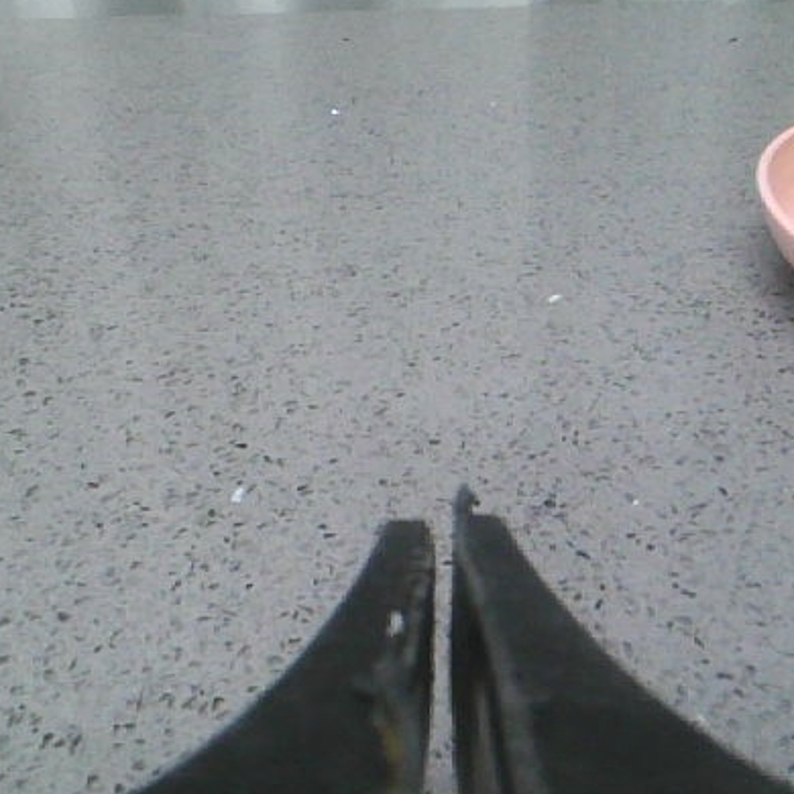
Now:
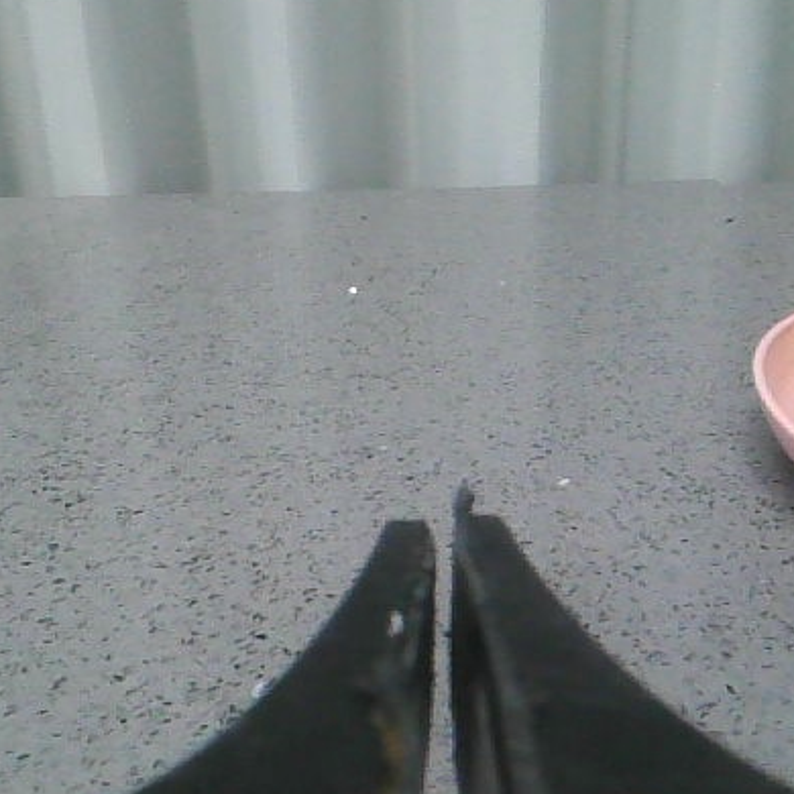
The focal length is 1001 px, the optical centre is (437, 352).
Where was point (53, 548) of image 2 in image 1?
[23, 363]
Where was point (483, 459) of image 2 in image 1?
[471, 276]
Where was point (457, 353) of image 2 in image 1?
[444, 173]
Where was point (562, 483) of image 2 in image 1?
[553, 299]
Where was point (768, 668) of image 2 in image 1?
[762, 471]
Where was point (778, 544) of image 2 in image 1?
[775, 353]
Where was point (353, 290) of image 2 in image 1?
[334, 111]
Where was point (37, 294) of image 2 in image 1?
[0, 116]
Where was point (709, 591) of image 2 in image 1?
[703, 399]
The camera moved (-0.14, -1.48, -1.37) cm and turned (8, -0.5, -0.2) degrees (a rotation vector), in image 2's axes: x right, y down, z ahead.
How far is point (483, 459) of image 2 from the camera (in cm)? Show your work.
Same point in image 1: (471, 276)
Lens distortion: small
With the camera's turn undone = (471, 276) rotated by (-8, 0.5, 0.2) degrees = (480, 416)
Parallax in y = 416 − 459 = -43 px
Pixels from centre = 416 − 352 = 64 px
Depth = (focal length × move down − pixels from centre × move ahead) / parallax = (1001 × (-1.48) − 64 × (-1.37)) / (-43) = (-1481.48 − (-87.68)) / (-43) = -1393.8 / (-43) = 32.4 cm
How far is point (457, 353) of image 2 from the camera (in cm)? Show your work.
Same point in image 1: (444, 173)
Lens distortion: small
With the camera's turn undone = (444, 173) rotated by (-8, 0.5, 0.2) degrees = (453, 315)
Parallax in y = 315 − 353 = -38 px
Pixels from centre = 315 − 352 = -37 px
Depth = (focal length × move down − pixels from centre × move ahead) / parallax = (1001 × (-1.48) − (-37) × (-1.37)) / (-38) = (-1481.48 − 50.69) / (-38) = -1532.17 / (-38) = 40.3 cm
